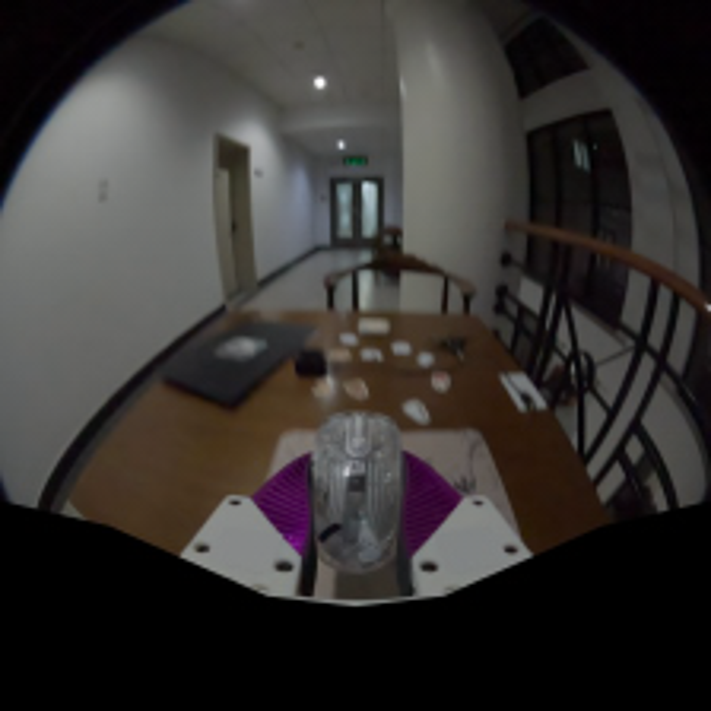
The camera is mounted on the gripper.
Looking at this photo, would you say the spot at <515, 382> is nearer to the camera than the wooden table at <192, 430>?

No

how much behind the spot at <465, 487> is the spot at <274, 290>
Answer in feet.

~11.6 ft

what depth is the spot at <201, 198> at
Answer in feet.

~7.0 ft

